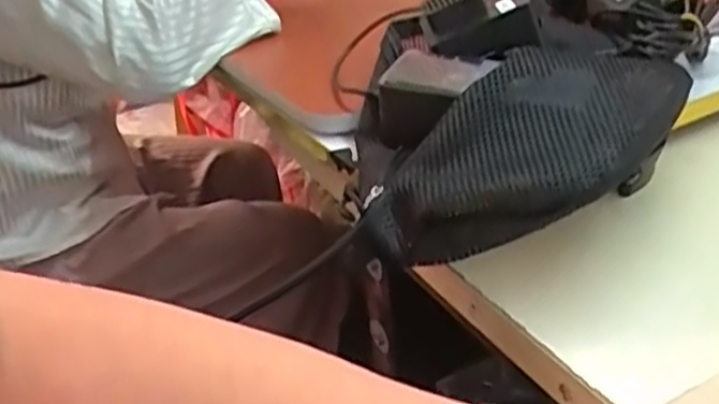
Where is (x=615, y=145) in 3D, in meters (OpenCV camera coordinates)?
(0.131, -0.029, 0.388)

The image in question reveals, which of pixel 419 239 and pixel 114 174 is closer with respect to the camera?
pixel 419 239

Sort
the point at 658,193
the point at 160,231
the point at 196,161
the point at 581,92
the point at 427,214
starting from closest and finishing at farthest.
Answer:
the point at 427,214
the point at 581,92
the point at 658,193
the point at 160,231
the point at 196,161

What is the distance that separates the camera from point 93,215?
0.862 metres

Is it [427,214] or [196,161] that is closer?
[427,214]

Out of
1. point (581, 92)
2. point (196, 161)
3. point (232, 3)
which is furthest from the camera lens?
point (196, 161)

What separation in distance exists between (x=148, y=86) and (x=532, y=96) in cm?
33.3

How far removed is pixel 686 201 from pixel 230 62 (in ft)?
1.246

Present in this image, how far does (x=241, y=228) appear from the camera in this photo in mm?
911

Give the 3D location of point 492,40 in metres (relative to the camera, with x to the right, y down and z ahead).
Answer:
(0.085, -0.103, 0.484)

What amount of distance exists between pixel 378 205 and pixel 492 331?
0.298 feet

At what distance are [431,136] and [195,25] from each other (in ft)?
0.893

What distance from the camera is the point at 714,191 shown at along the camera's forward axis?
47.8 cm

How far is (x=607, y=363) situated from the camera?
414 mm

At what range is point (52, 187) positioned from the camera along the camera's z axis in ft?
2.744

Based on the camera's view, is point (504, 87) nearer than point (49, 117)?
Yes

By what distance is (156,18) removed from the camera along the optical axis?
580 mm

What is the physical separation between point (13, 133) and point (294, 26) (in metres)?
0.307

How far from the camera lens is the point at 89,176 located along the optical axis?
842mm

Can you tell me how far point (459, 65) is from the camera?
18.37 inches

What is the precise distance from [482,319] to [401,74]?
0.157 meters

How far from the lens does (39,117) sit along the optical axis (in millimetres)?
752

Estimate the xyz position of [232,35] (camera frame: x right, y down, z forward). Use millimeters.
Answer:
(-105, -137, 627)
